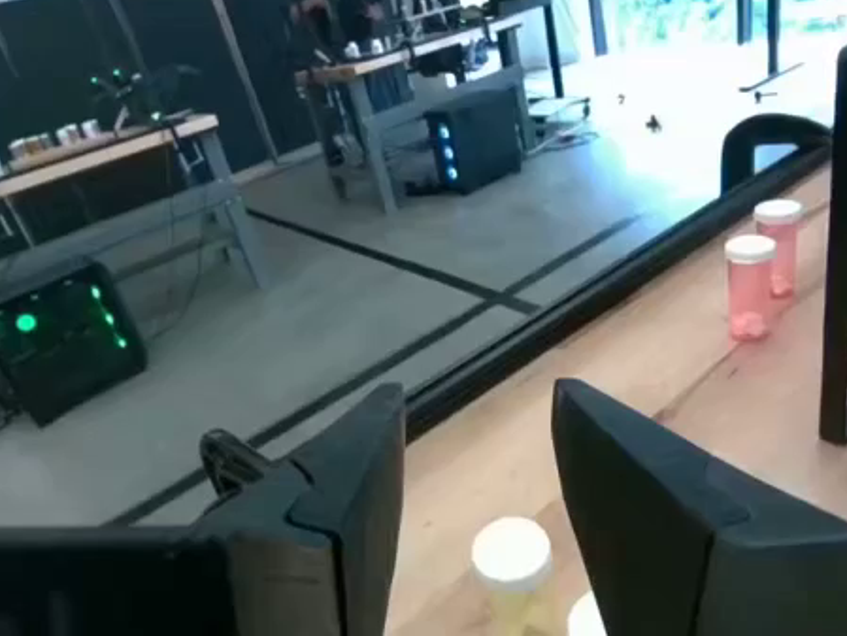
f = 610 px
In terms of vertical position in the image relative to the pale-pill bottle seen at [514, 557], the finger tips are further up.
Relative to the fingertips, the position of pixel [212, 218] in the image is higher.
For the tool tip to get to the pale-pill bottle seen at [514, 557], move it 2.0 centimetres to the right, 9.1 centimetres down and 6.3 centimetres forward.
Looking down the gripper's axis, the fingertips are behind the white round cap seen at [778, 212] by 28.2 centimetres.
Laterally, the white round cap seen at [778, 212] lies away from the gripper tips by 21.3 centimetres to the right.
